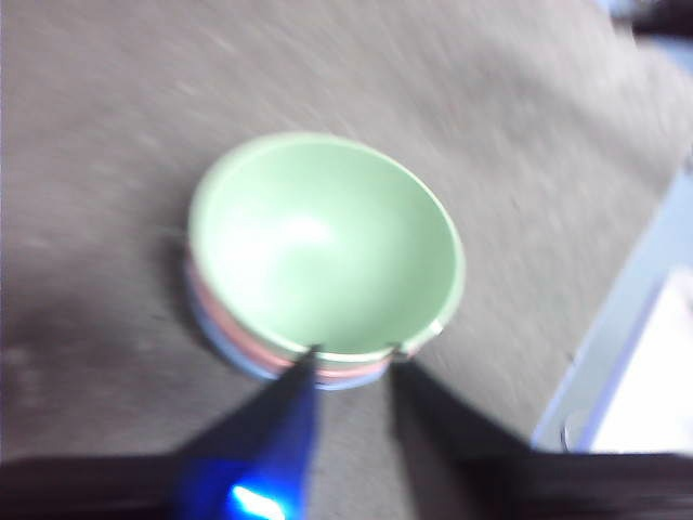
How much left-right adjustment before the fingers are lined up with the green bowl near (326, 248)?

Left by 21 millimetres.

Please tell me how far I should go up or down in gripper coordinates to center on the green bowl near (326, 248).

Down by 46 millimetres.

